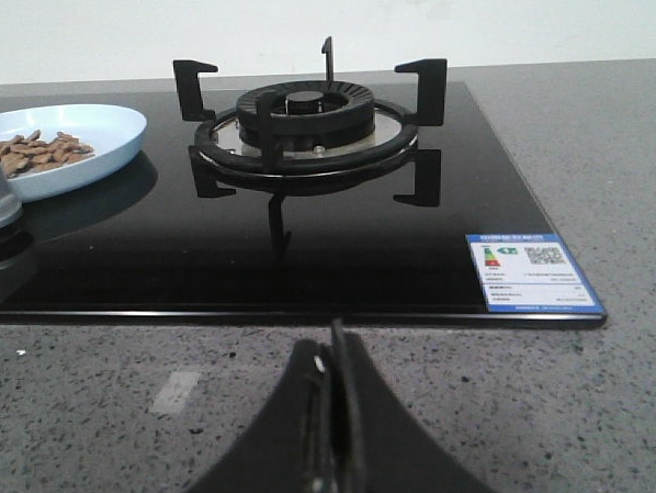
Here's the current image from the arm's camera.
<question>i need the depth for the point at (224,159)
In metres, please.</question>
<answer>0.377 m.</answer>
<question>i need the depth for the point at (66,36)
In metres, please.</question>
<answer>0.684 m.</answer>
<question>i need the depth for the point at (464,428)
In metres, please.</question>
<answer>0.185 m.</answer>
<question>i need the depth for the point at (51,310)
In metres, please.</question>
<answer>0.246 m.</answer>
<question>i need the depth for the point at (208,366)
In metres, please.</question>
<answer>0.216 m.</answer>
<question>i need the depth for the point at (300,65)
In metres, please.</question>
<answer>0.685 m.</answer>
